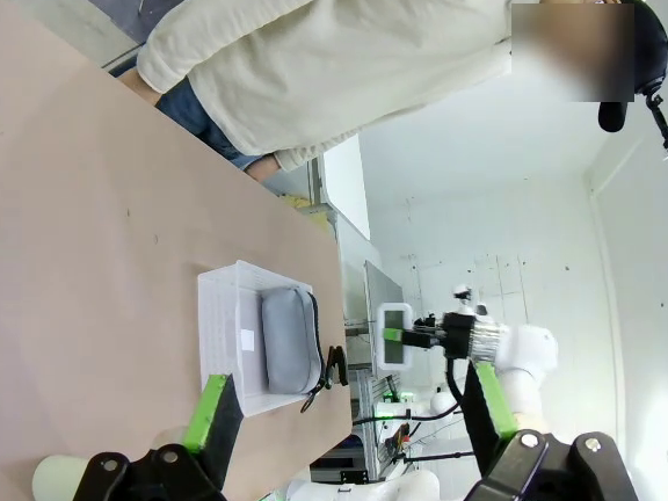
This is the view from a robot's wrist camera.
Please tell me the depth of point [387, 46] as seen from the camera.
(A) 0.93 meters
(B) 0.58 meters
Answer: (B) 0.58 meters
Please tell me the depth of point [87, 411] as seen from the camera.
(A) 0.12 meters
(B) 0.25 meters
(C) 0.36 meters
(D) 0.17 meters
Answer: (C) 0.36 meters
Please tell me the depth of point [69, 253] as seen from the camera.
(A) 0.78 meters
(B) 0.37 meters
(C) 1.65 meters
Answer: (B) 0.37 meters
Please tell me the depth of point [522, 120] as seen from the camera.
(A) 4.12 meters
(B) 2.64 meters
Answer: (B) 2.64 meters
Please tell me the depth of point [412, 219] as seen from the camera.
(A) 3.66 meters
(B) 0.51 meters
(C) 0.98 meters
(D) 1.90 meters
Answer: (A) 3.66 meters
Please tell me the depth of point [444, 302] as seen from the camera.
(A) 3.44 meters
(B) 6.89 meters
Answer: (A) 3.44 meters
How far is point [429, 277] from me, looking through this camera?
(A) 3.51 meters
(B) 1.93 meters
Answer: (A) 3.51 meters
Checking: how far is point [412, 219] from point [444, 302]?
(A) 1.63 meters
(B) 0.77 meters
(C) 3.42 meters
Answer: (B) 0.77 meters
